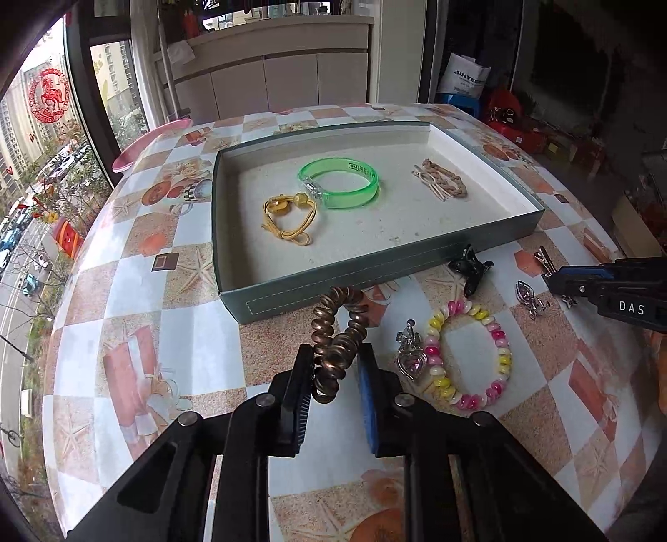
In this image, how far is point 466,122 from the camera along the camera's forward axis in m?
0.399

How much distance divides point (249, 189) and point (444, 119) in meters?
0.406

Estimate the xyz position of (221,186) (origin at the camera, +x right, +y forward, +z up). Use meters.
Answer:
(-0.111, 0.218, 0.095)

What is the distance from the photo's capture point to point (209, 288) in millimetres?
175

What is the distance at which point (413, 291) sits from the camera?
0.174 metres

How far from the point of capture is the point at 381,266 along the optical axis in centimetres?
15.8

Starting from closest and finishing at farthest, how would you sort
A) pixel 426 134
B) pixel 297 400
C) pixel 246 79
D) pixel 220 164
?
pixel 297 400, pixel 220 164, pixel 426 134, pixel 246 79

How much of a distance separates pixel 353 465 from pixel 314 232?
0.167 m

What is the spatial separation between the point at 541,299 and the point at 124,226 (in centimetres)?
42.3

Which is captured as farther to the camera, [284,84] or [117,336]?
[284,84]

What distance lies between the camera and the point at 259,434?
2.39 inches

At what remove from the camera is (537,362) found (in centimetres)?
13.7

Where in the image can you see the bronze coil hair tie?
(339, 334)

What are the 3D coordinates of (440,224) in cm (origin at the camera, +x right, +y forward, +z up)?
(9.2, 21.0, 5.4)

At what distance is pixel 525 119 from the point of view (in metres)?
1.306

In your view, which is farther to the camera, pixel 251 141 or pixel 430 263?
pixel 251 141

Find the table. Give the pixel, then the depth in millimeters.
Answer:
[125, 292], 164 millimeters

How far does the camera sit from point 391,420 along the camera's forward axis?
2.79 inches

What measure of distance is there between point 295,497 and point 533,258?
10.61 inches
